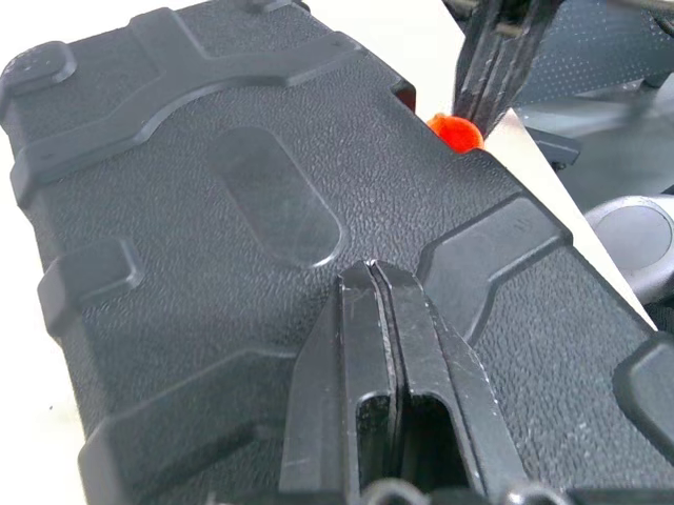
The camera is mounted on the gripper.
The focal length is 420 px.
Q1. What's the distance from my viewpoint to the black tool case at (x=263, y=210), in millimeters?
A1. ~124 mm

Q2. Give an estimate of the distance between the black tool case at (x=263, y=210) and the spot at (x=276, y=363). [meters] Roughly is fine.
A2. ~0.05 m

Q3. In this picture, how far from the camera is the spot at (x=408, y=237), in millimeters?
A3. ~120 mm

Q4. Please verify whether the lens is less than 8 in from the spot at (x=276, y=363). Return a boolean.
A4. True

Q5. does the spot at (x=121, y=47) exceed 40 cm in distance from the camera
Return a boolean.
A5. False

